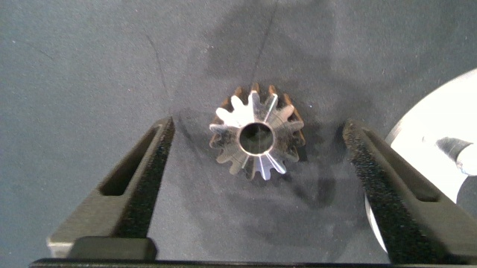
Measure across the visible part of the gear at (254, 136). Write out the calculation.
Physical size ≈ 4.0 cm
Edges: (231, 161), (290, 101)
Size in the image = √((290 - 231)² + (161 - 101)²) = 84 px
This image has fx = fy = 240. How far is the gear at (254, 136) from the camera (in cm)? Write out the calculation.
Depth = focal length × physical size / size in the image = 240 × 4.0 / 84 = 11.4 cm
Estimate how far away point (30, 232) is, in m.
0.174
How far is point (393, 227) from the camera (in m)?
0.081
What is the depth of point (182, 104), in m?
0.131
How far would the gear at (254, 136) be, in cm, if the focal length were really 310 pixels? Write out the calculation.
Depth = focal length × physical size / size in the image = 310 × 4.0 / 84 = 14.8 cm
